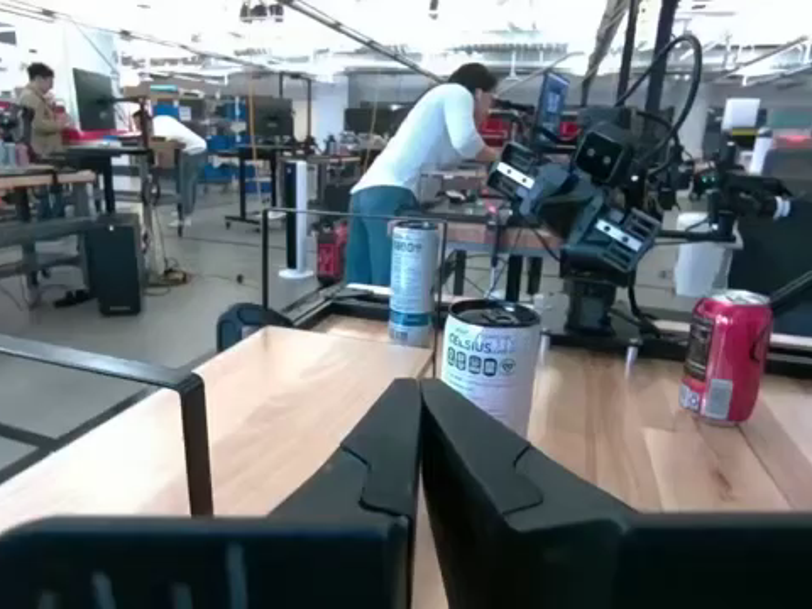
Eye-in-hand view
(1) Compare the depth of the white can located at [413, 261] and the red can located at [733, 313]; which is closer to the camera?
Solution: the red can
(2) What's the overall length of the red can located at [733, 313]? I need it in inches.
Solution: 5.0 inches
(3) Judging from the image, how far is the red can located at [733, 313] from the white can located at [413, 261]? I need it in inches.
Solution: 13.2 inches
